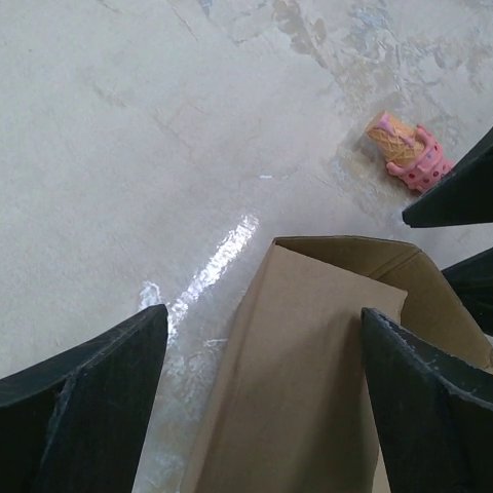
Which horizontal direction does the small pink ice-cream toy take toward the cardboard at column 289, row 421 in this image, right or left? Left.
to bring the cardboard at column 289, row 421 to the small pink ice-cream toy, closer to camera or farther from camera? Farther.
